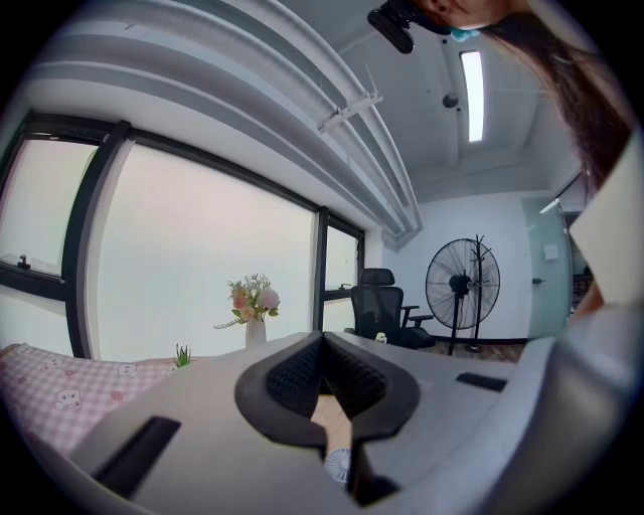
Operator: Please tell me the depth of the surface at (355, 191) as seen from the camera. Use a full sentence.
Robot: The range from the camera to the surface at (355, 191) is 152 cm.
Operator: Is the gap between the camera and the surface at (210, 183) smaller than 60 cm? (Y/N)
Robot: N
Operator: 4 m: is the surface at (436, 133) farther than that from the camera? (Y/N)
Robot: N
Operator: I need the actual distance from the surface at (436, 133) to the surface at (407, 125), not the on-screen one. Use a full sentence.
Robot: The distance of the surface at (436, 133) from the surface at (407, 125) is about 53 cm.
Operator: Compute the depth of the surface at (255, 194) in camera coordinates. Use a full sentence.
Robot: Looking through the camera, the surface at (255, 194) is about 105 cm away.
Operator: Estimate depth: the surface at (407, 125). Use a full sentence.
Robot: In camera coordinates, the surface at (407, 125) has a depth of 169 cm.
